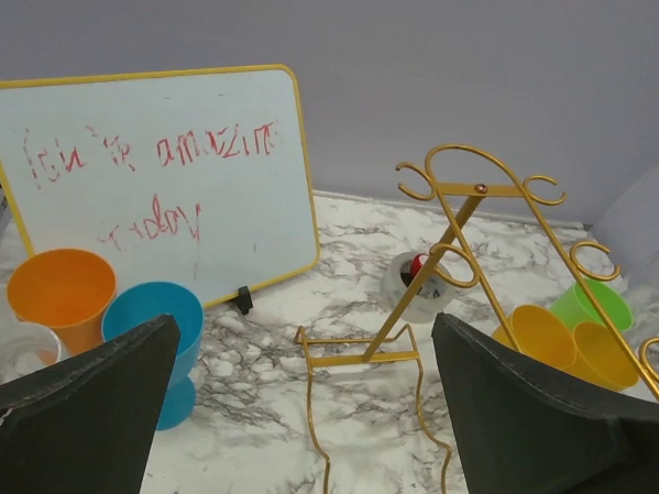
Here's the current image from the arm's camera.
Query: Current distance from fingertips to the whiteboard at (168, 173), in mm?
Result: Around 404mm, I'd say.
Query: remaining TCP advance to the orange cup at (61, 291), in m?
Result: 0.161m forward.
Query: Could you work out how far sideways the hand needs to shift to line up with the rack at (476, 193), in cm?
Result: About 12.0cm right.
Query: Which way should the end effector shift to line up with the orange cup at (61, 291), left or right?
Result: The orange cup at (61, 291)? left.
